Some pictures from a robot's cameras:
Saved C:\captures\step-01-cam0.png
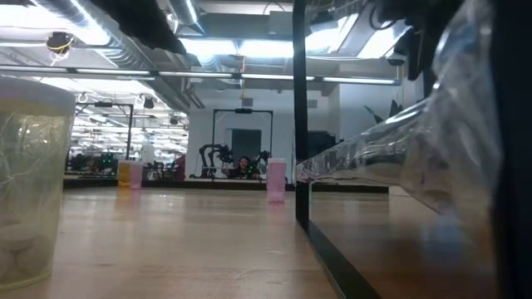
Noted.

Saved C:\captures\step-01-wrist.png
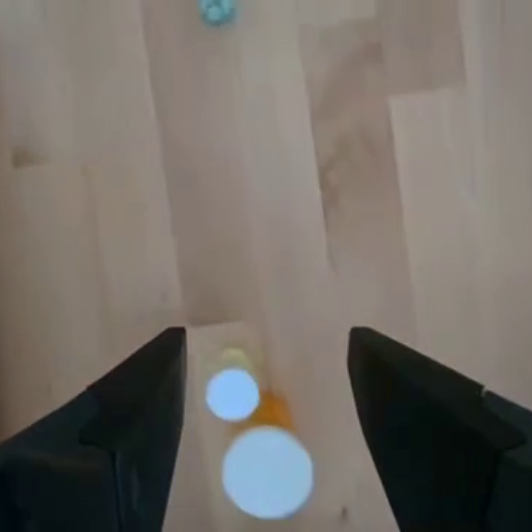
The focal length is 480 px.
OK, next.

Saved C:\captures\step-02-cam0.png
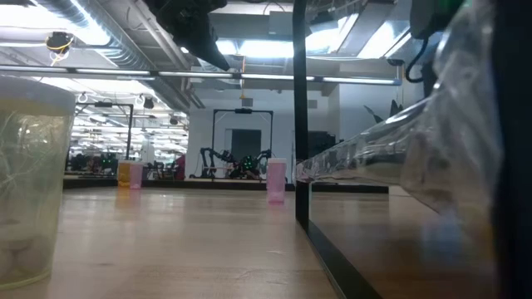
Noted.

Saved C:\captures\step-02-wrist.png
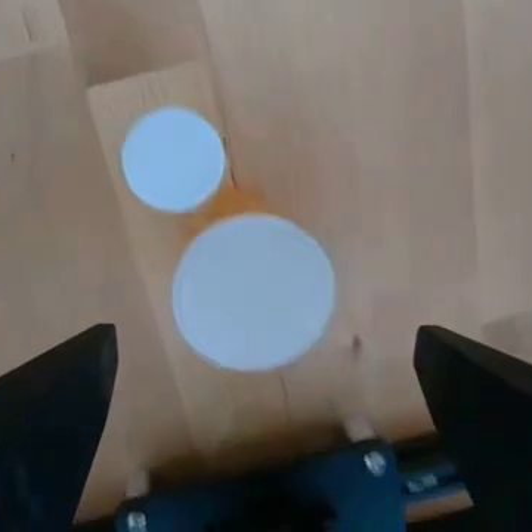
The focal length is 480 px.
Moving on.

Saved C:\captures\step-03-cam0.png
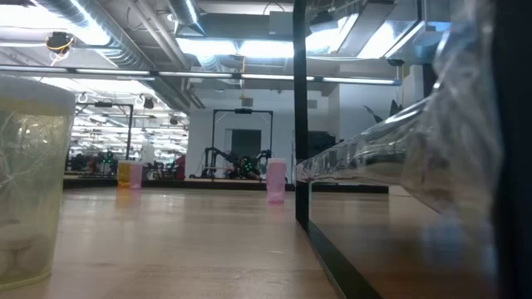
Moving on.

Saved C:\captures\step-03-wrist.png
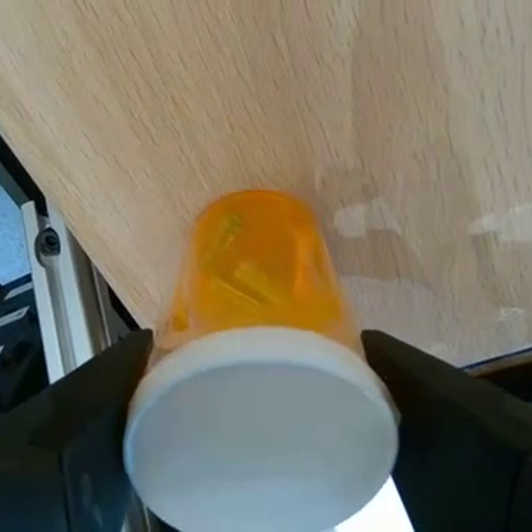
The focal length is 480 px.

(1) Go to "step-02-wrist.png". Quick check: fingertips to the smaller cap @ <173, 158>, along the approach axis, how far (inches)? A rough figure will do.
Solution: 1 inch
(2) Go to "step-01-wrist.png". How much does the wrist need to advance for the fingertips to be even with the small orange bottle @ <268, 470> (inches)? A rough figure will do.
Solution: 4 inches
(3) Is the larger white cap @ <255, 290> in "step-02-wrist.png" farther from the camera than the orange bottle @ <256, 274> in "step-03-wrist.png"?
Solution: Yes
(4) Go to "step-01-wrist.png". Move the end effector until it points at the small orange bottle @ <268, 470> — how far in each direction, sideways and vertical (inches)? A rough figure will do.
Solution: Right: 1 inch / down: 5 inches
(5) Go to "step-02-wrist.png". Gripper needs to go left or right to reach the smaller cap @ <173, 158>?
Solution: Left
